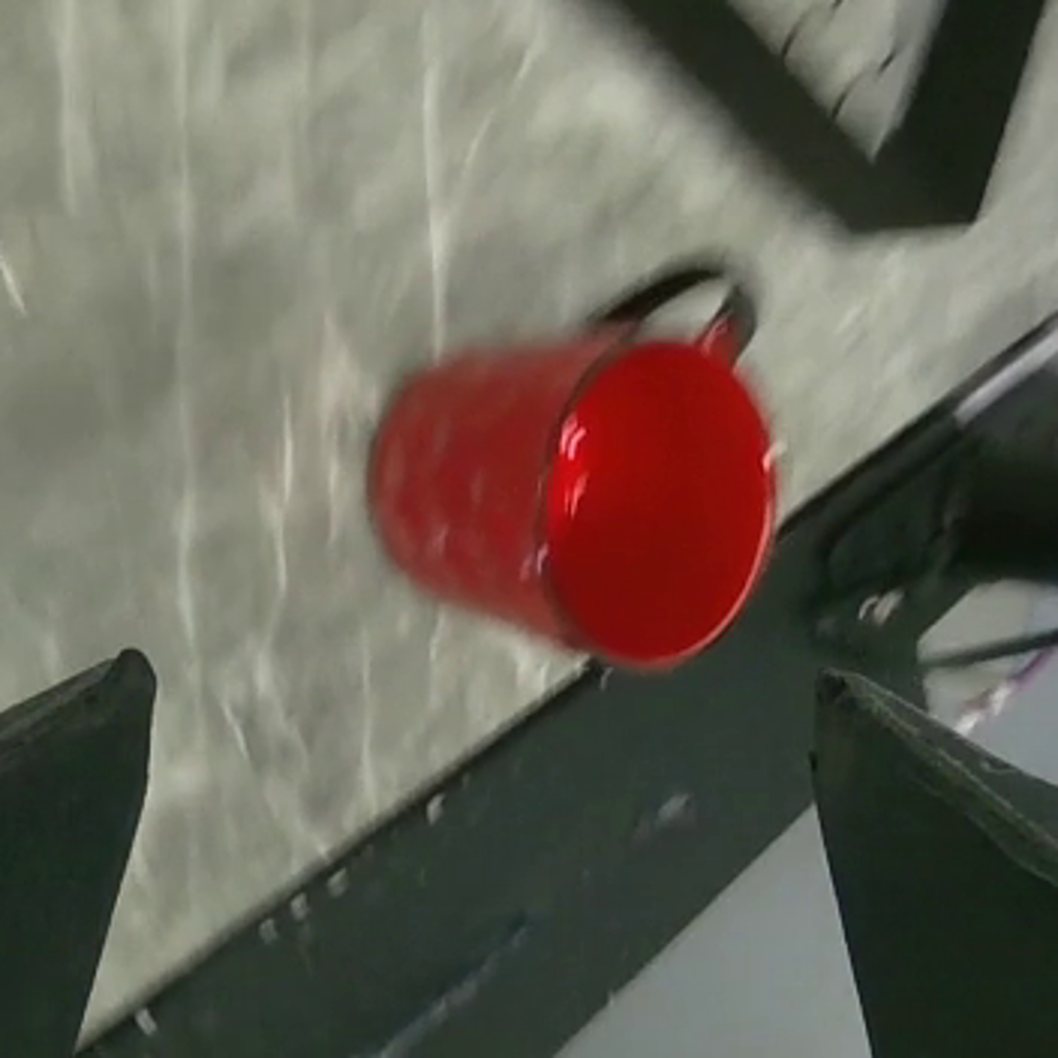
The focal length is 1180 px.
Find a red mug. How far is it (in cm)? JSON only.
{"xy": [611, 485], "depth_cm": 36.7}
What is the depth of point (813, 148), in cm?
37.9
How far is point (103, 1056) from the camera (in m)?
0.314
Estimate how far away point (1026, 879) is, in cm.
8.5
